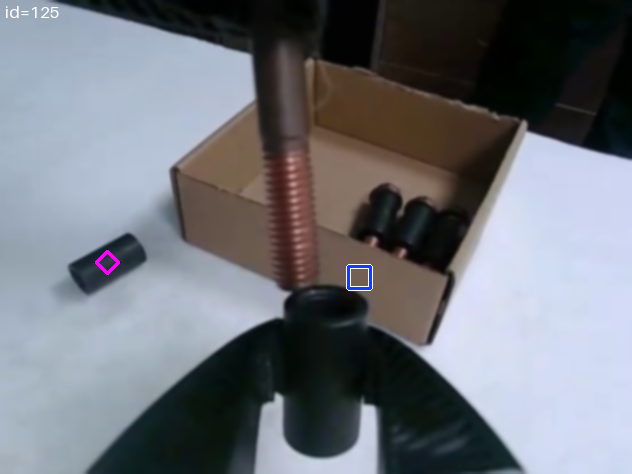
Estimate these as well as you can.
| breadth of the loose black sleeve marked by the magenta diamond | 18 millimeters |
